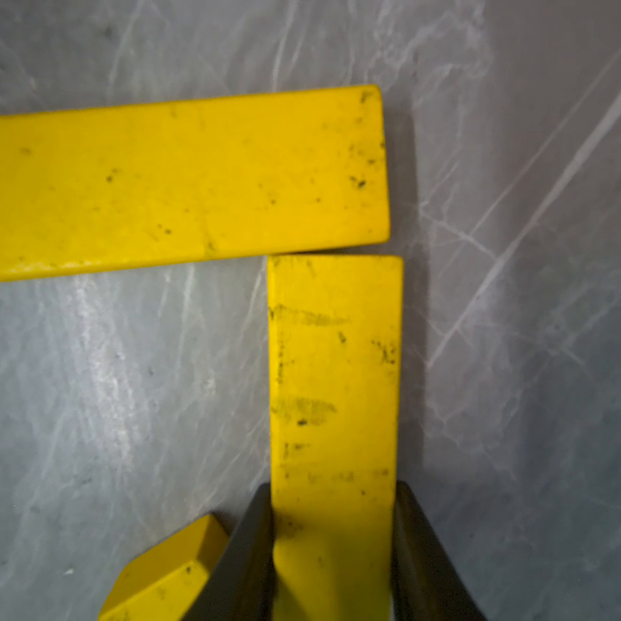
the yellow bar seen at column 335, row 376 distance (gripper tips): 39 mm.
